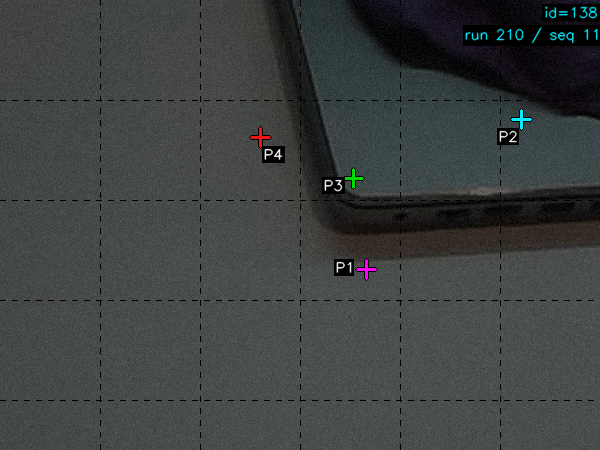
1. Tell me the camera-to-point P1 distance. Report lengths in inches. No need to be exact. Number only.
14
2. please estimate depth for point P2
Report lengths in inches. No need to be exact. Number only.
16
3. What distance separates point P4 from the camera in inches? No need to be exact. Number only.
16
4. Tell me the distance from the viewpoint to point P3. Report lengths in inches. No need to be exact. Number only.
14
